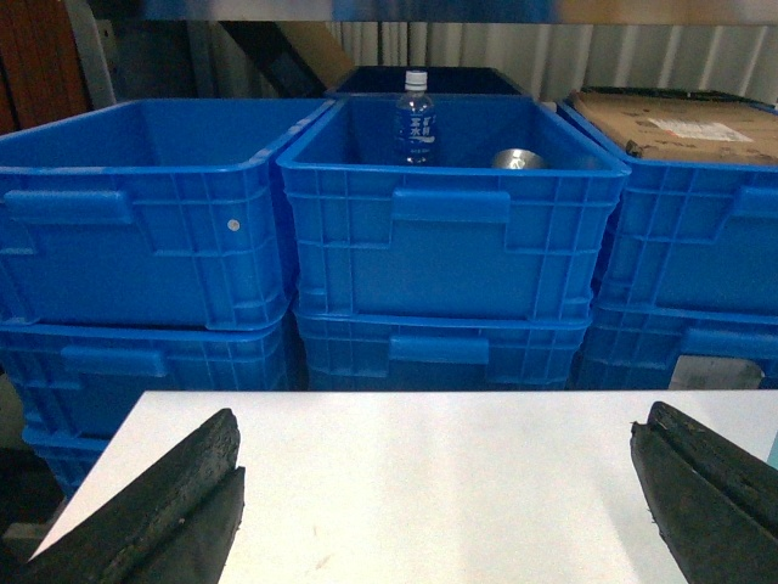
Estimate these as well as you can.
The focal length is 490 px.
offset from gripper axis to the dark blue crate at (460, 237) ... 0.05 m to the right; 0.11 m down
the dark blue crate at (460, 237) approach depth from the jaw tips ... 0.35 m
